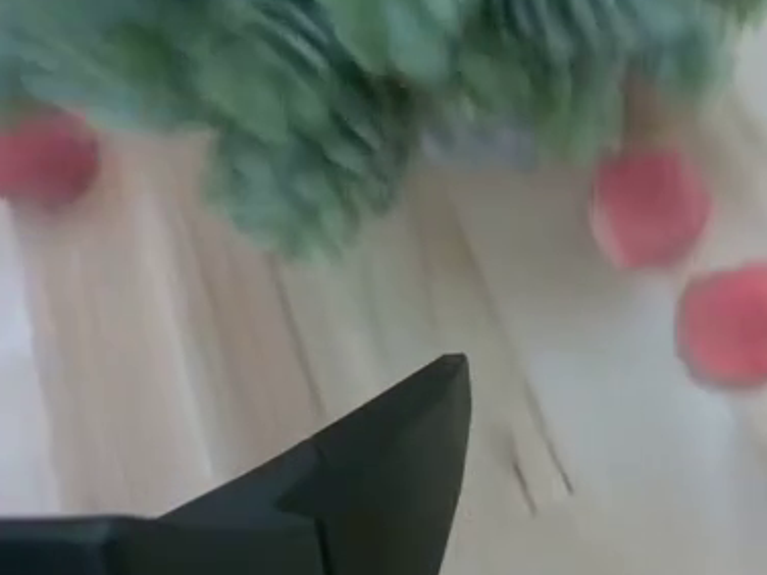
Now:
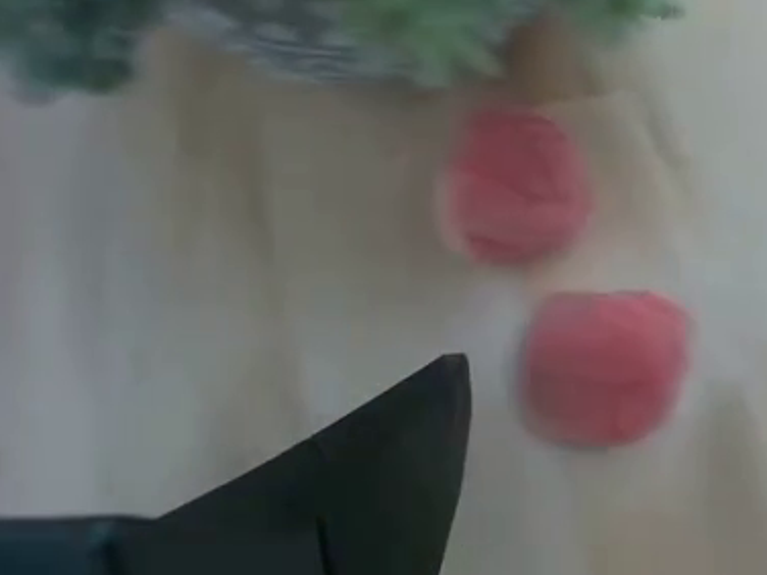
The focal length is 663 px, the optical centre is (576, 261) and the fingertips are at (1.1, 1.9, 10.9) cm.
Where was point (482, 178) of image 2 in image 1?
[625, 206]
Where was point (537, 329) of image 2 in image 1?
[685, 305]
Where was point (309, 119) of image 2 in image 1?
[487, 191]
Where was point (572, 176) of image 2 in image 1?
[690, 189]
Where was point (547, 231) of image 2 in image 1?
[680, 233]
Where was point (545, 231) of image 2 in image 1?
[679, 233]
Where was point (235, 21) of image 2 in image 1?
[444, 146]
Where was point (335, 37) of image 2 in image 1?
[503, 136]
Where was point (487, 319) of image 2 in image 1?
[648, 305]
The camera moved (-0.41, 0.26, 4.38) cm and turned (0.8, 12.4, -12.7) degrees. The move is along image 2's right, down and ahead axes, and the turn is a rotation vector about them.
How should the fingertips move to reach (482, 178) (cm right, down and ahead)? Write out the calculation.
Same point in image 1: (625, 206)
Lens distortion: small
Without the rotation = (625, 206) rotated by (-0.8, -12.4, 12.7) degrees = (492, 211)
Parallax in y = 211 - 178 = 33 px
Pixels from centre = 211 - 261 = -50 px
Depth = (focal length * move down - pixels from centre * move ahead) / parallax = (663 * 0.26 - (-50) * 4.38) / 33 = (172.38 - (-219)) / 33 = 391.38 / 33 = 11.9 cm
Right of the camera = (x - centre x) * depth / focal length = (482 - 576) * 11.9 / 663 = -1.7 cm
Down from the camera = (y - centre y) * depth / focal length = (178 - 261) * 11.9 / 663 = -1.5 cm
From the fingertips = (right, down, depth) - fingertips = (-1.7, -1.5, 11.9) - (1.1, 1.9, 10.9) = (-2.8, -3.4, 1.0) cm
Between the fingers? no
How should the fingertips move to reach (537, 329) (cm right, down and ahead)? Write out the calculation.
Same point in image 1: (685, 305)
Lens distortion: small
Without the rotation = (685, 305) rotated by (-0.8, -12.4, 12.7) degrees = (528, 321)
Parallax in x = 528 - 537 = -9 px, too small to triangulate
Depth by eye: about 12.9 cm
Right of the camera = (x - centre x) * depth / focal length = (537 - 576) * 12.9 / 663 = -0.8 cm
Down from the camera = (y - centre y) * depth / focal length = (329 - 261) * 12.9 / 663 = 1.3 cm
From the fingertips = (right, down, depth) - fingertips = (-0.8, 1.3, 12.9) - (1.1, 1.9, 10.9) = (-1.9, -0.6, 2.0) cm
Between the fingers? no
